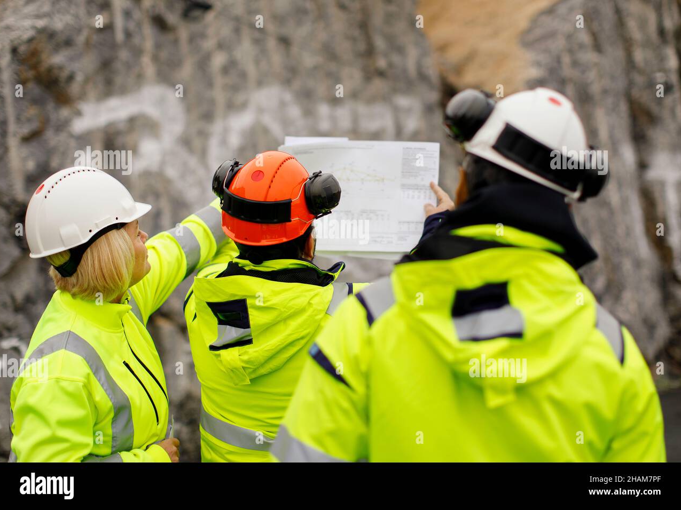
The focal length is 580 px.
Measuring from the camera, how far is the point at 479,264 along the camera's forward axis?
107 centimetres

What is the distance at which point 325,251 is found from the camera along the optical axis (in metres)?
2.50

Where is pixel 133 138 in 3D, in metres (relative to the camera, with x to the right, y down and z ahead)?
(-1.30, -0.73, 3.62)

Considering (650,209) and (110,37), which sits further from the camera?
(650,209)

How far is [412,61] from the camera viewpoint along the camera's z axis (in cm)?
527

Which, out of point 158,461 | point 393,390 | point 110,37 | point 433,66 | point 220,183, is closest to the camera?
point 393,390

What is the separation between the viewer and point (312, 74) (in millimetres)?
4613

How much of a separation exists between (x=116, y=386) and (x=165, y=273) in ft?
1.90

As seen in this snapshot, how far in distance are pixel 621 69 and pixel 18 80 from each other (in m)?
5.52

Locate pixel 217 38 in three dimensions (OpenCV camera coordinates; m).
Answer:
(-0.88, -1.55, 4.12)

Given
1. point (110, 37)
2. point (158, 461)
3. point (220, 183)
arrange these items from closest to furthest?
point (158, 461) → point (220, 183) → point (110, 37)

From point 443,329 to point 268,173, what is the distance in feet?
3.18

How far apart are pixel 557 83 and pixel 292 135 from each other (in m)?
2.68

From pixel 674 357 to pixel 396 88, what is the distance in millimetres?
3962

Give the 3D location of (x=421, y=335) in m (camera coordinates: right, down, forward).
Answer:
(0.16, 0.16, 1.14)

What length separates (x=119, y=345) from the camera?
175cm

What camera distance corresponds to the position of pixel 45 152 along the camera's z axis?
10.5 ft

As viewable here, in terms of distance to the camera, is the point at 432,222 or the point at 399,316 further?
the point at 432,222

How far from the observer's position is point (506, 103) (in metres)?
1.21

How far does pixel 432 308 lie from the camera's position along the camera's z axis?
3.60 feet

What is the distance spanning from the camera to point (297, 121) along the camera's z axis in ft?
14.6

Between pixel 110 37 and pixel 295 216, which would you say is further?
pixel 110 37
